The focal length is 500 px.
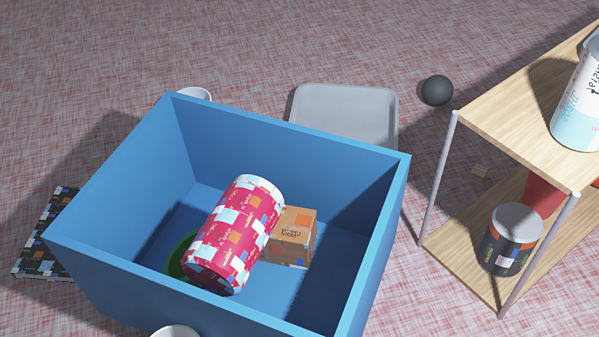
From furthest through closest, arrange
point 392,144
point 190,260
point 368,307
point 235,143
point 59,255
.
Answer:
1. point 392,144
2. point 235,143
3. point 368,307
4. point 59,255
5. point 190,260

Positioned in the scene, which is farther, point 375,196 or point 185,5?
point 185,5

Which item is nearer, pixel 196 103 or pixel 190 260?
pixel 190 260

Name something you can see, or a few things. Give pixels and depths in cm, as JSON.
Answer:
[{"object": "cube", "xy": [478, 174], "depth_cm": 92.6}, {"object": "can", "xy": [509, 239], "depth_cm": 72.8}, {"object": "ball", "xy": [437, 90], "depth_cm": 103.6}, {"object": "jar", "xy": [233, 236], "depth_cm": 60.7}]

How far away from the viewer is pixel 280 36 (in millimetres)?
1273

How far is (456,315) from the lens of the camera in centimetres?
77.6

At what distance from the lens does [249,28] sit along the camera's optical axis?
130.1cm

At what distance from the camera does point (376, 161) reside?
0.722 m

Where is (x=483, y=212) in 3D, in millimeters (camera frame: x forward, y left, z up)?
(888, -326, -79)

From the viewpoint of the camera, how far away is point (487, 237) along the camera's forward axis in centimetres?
77.2

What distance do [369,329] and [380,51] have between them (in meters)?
0.704

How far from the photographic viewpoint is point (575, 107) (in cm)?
54.2

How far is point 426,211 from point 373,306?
0.562ft

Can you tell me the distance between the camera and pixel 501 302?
77.7cm

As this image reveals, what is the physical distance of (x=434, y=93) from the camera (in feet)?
3.412

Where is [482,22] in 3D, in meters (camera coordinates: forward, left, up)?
(1.283, -0.467, 0.373)

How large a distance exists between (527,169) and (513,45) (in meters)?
0.412

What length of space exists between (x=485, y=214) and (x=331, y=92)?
16.34 inches
